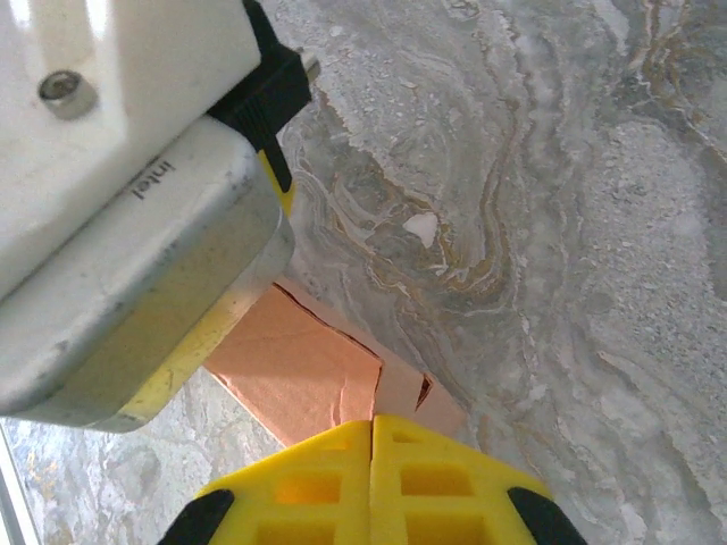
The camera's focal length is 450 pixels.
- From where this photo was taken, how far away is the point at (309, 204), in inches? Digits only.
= 11.1
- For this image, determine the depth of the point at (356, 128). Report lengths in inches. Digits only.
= 11.4
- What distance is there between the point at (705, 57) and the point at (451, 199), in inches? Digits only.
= 5.9
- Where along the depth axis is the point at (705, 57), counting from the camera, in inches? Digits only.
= 9.1
